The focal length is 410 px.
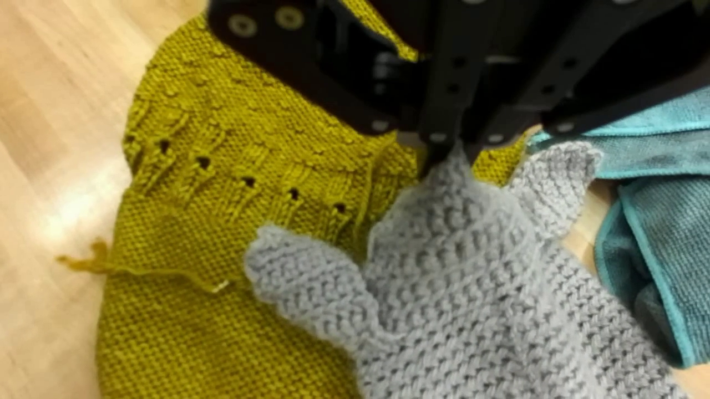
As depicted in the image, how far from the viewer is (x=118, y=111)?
177 mm

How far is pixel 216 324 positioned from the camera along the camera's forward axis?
153mm

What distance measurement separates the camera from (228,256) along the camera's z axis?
0.157 metres

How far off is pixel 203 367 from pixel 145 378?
0.064 feet

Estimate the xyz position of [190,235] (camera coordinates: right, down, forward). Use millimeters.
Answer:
(-65, 13, 158)

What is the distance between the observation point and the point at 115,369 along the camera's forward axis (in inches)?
5.68

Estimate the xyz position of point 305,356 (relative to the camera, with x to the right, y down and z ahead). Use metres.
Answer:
(-0.020, 0.058, 0.152)

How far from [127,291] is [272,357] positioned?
6.1 centimetres

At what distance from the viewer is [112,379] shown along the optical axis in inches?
5.65

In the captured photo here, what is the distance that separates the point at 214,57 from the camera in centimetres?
18.6

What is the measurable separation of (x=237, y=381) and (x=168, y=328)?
3.3 cm

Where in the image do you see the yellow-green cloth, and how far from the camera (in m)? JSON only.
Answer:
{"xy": [222, 338], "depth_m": 0.151}

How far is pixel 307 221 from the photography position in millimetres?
164

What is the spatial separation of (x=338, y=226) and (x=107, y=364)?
0.096 m

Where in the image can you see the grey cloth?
(471, 277)

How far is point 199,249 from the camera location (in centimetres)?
15.7
